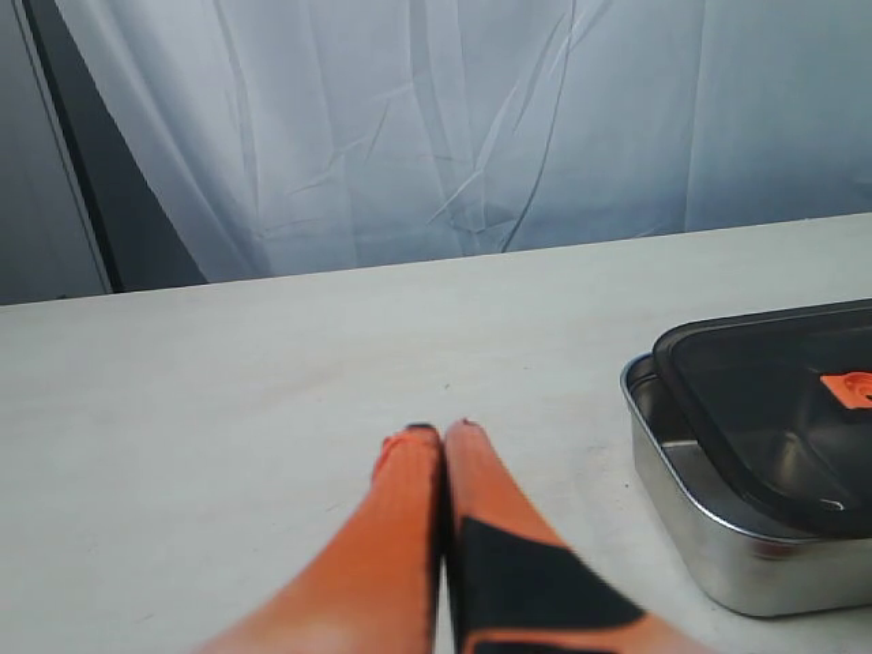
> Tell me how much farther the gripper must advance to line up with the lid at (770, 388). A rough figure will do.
Approximately 27cm
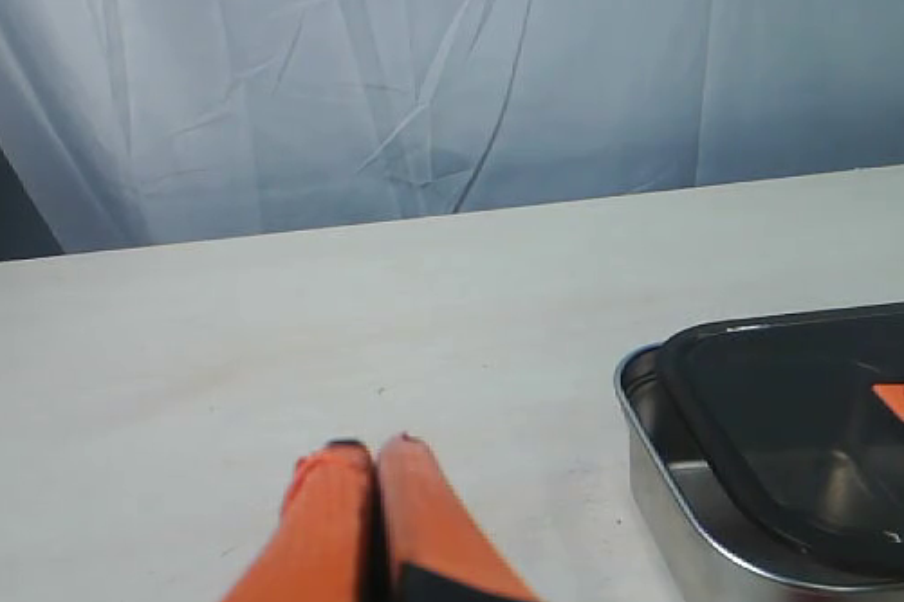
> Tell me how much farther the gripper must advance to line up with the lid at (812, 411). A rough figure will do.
Approximately 25cm
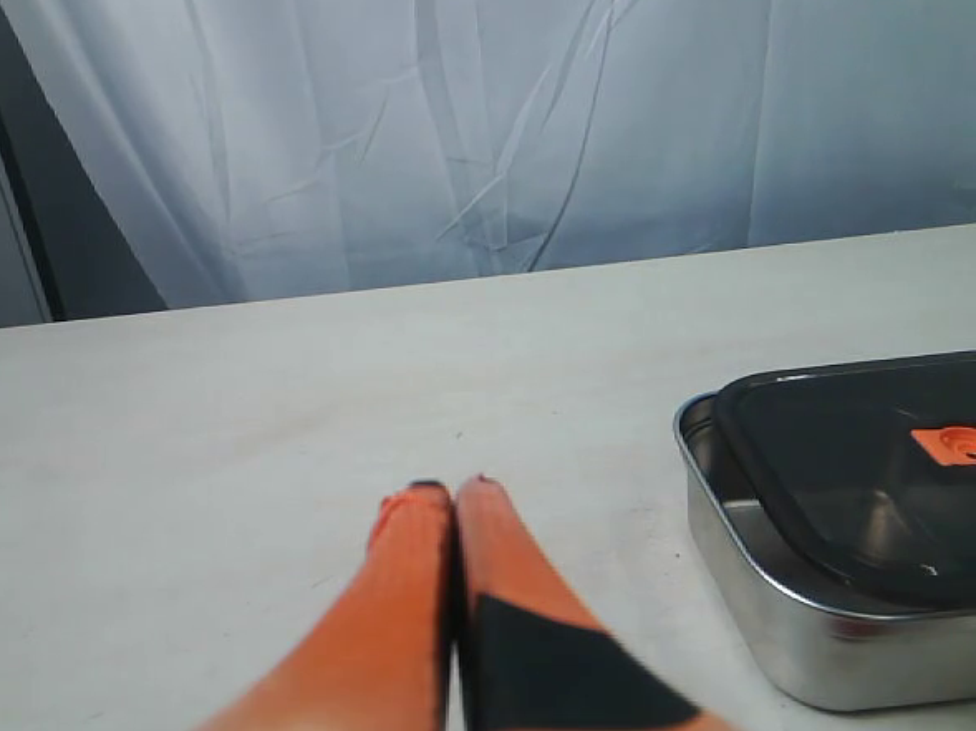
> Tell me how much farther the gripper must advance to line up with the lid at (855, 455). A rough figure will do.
Approximately 23cm
